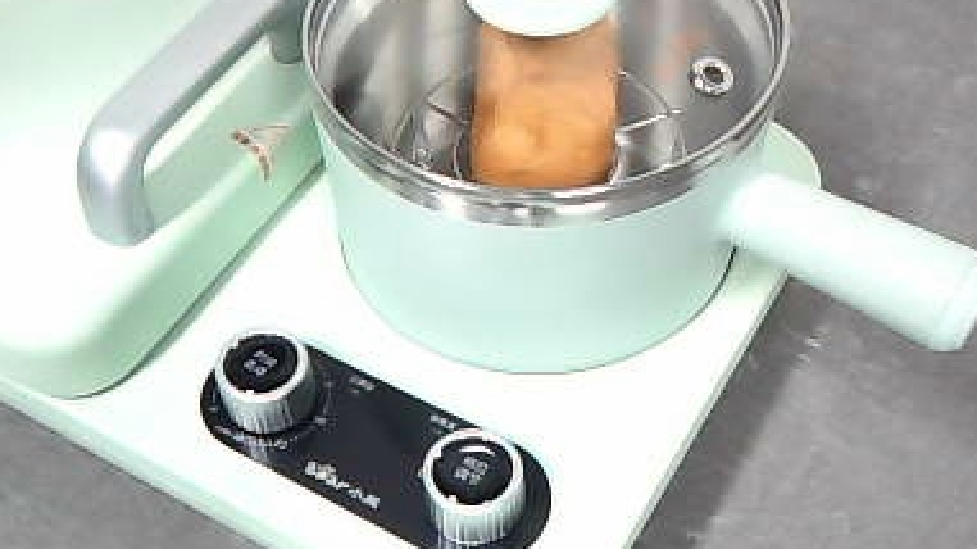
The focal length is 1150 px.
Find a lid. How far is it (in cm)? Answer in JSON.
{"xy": [391, 29], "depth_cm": 41.5}
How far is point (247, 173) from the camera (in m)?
0.44
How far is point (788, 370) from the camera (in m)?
0.48
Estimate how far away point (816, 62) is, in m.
0.58
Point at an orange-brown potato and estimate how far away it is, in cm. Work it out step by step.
Pixel: (544, 88)
Endpoints: (475, 103), (616, 103)
Apparent span = 616 - 475 = 141 px
Physical span ≈ 4.7 cm
Distance from the camera = focal length · physical span / apparent span = 1150 · 4.7 / 141 = 38.3 cm
